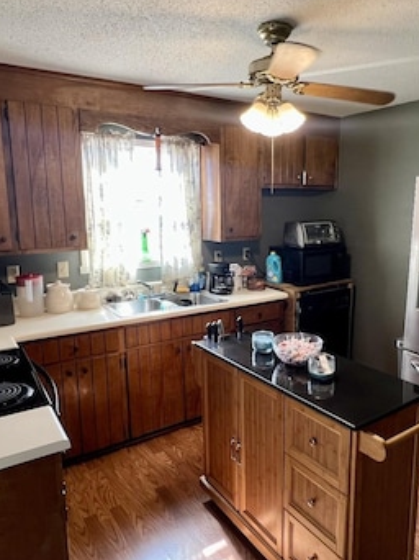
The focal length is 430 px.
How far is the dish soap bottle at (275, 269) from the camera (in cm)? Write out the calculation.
Edge pixels: (274, 249), (274, 283)
Real span ~ 29.1 cm
Apparent span = 283 - 249 = 34 px
Depth = focal length * real span / apparent span = 430 * 29.1 / 34 = 368.0 cm
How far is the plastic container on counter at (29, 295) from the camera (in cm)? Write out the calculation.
Edge pixels: (29, 273), (29, 317)
Real span ~ 27.7 cm
Apparent span = 317 - 273 = 44 px
Depth = focal length * real span / apparent span = 430 * 27.7 / 44 = 270.7 cm
